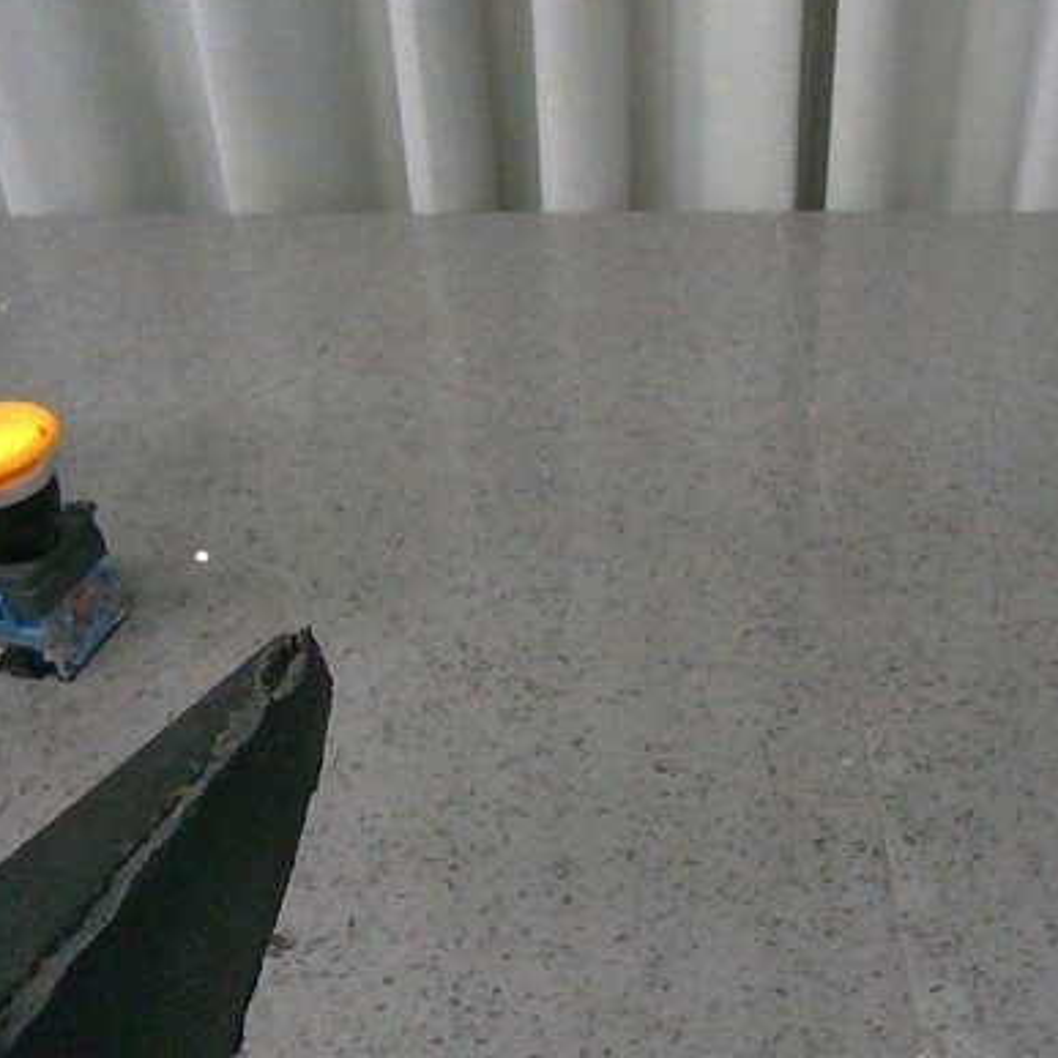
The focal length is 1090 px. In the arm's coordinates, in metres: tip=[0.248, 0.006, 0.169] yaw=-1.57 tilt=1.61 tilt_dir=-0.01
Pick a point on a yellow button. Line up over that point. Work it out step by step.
Yellow button: at (4, 539)
Going straight down, the gripper lands: below the picture
Error right in the picture ≈ -0.188 m
Error up in the picture ≈ 0.170 m
Picture right, in the arm's axes = (cos(yaw), sin(yaw)) = (cos(-1.57), sin(-1.57)) = (0.001, -1.000)
Picture up, in the arm's axes = (-sin(yaw), cos(yaw)) = (1.000, 0.001)
Move = error right × picture right + error up × picture up = -0.188 × (0.001, -1.000) + 0.170 × (1.000, 0.001) = (0.170, 0.188) m
New position = tip + move = (0.248, 0.006) + (0.170, 0.188) = (0.418, 0.194) m
Distance to move = √(0.170² + 0.188²) = 0.253 m
Lined up before moving (within 0.02 m)? 0.253 ≥ 0.02, so no
